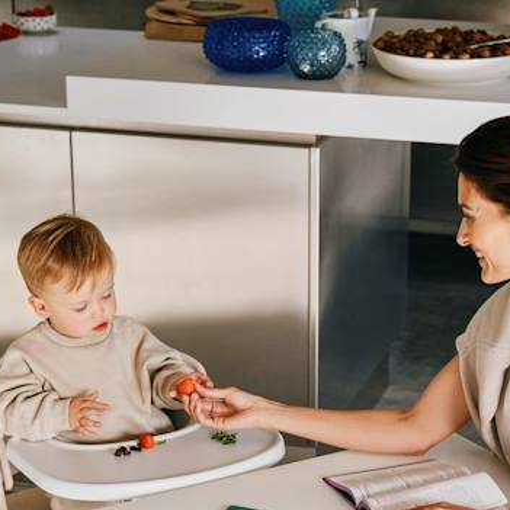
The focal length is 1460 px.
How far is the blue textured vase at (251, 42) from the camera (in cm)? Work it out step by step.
Edge pixels: (202, 45), (288, 45)
True size ≈ 20.3 cm
Size in pixels = 288 - 202 = 86 px
Depth = focal length × true size / size in pixels = 1460 × 20.3 / 86 = 344.6 cm
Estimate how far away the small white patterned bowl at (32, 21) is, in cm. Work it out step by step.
Edge pixels: (12, 22), (56, 18)
True size ≈ 13.0 cm
Size in pixels = √((56 - 12)² + (22 - 18)²) = 44 px
Depth = focal length × true size / size in pixels = 1460 × 13.0 / 44 = 431.4 cm
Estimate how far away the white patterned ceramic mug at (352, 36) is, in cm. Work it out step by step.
Edge pixels: (348, 7), (348, 69)
True size ≈ 14.6 cm
Size in pixels = 69 - 7 = 62 px
Depth = focal length × true size / size in pixels = 1460 × 14.6 / 62 = 343.8 cm
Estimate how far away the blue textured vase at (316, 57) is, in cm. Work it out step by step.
Edge pixels: (286, 54), (346, 54)
True size ≈ 13.5 cm
Size in pixels = 346 - 286 = 60 px
Depth = focal length × true size / size in pixels = 1460 × 13.5 / 60 = 328.5 cm
